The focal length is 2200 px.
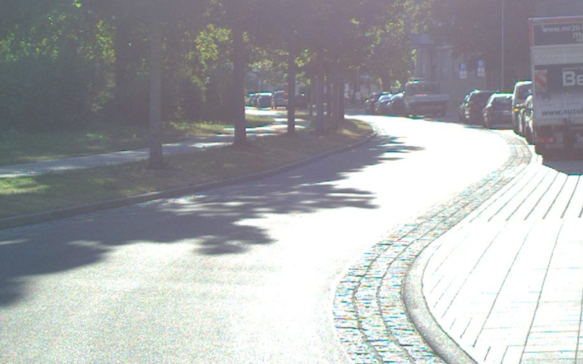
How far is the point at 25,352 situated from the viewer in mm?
12238

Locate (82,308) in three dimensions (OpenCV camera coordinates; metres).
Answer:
(-1.38, 0.83, 14.50)

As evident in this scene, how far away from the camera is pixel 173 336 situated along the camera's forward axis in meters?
13.1

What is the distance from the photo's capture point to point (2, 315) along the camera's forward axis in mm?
14243

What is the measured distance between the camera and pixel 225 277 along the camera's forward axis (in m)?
16.9

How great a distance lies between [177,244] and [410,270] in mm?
2935

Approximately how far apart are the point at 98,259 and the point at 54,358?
21.0ft

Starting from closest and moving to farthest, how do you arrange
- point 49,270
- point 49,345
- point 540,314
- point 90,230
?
point 49,345 < point 540,314 < point 49,270 < point 90,230

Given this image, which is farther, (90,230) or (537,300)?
(90,230)

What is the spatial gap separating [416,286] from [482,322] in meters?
2.69

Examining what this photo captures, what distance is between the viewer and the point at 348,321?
553 inches

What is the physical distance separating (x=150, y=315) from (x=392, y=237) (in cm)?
723

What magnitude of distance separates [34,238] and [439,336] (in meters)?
8.45

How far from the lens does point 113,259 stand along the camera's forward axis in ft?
60.3

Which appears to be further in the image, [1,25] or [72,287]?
[1,25]

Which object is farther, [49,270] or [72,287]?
[49,270]

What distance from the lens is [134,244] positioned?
19894 millimetres

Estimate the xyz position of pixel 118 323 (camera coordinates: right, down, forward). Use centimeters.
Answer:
(-108, 87, 1369)

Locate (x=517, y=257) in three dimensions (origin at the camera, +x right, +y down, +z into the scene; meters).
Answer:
(1.92, 0.64, 18.65)

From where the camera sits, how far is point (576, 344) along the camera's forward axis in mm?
12626

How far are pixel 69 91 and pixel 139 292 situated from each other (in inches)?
1756

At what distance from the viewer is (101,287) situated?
15963 mm

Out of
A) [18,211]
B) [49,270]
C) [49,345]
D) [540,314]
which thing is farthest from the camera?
[18,211]
